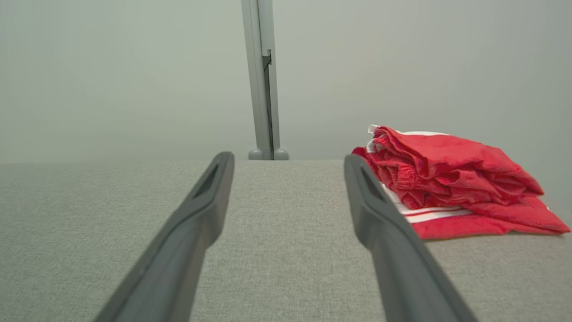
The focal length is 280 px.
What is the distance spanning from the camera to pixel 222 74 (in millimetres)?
687

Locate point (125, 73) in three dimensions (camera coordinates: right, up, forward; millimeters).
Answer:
(-411, 226, 714)

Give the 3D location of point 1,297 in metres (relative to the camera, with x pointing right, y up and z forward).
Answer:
(-0.255, -0.122, 0.250)

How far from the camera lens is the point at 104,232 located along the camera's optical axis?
0.318 m

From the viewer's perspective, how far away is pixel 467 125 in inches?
26.85

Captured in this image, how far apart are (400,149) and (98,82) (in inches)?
30.49

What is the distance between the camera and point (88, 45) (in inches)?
27.15

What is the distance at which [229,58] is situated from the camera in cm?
66.6

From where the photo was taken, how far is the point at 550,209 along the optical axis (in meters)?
0.334

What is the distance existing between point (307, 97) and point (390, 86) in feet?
0.659

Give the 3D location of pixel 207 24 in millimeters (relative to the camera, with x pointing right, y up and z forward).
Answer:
(-180, 315, 635)

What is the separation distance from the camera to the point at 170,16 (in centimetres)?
63.5

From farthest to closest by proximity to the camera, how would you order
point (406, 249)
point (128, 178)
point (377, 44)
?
point (377, 44)
point (128, 178)
point (406, 249)

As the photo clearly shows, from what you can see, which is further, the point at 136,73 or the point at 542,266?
the point at 136,73

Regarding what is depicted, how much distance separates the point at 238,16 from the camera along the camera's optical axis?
0.619m

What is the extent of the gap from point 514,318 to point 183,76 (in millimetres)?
735

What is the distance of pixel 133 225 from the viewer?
0.325 meters

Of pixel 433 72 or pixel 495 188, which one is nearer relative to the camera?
pixel 495 188

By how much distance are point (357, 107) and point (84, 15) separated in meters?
0.697

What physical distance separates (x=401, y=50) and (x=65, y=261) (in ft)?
2.237

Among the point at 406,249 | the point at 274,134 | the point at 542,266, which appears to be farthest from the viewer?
the point at 274,134

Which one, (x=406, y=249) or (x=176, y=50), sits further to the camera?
(x=176, y=50)

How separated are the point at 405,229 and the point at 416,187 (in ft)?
0.834
